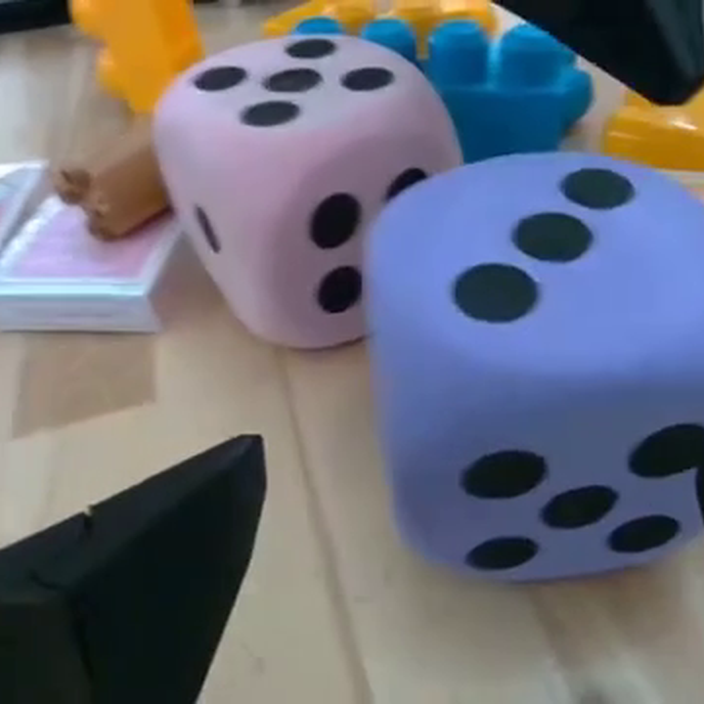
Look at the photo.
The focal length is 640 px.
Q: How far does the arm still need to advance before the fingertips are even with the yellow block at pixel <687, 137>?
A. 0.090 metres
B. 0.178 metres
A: B
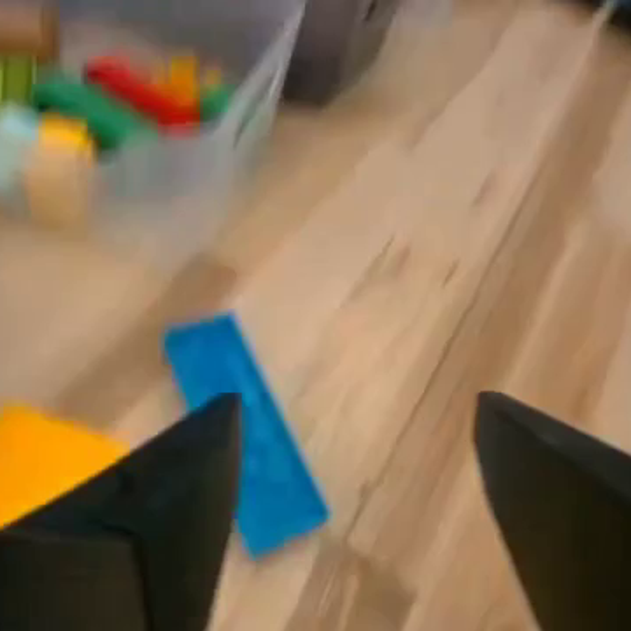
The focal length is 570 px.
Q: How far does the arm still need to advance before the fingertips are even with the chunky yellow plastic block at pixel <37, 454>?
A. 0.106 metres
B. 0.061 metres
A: B
